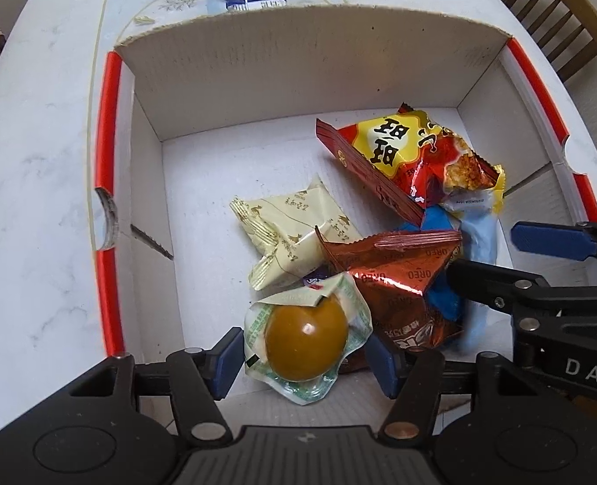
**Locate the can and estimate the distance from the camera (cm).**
No can in view, so I can't say.

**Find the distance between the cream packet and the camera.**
19.6cm.

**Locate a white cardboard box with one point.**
<287, 85>

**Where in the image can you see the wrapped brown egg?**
<304, 340>

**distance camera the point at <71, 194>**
23.2cm.

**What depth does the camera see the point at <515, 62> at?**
18.1cm.

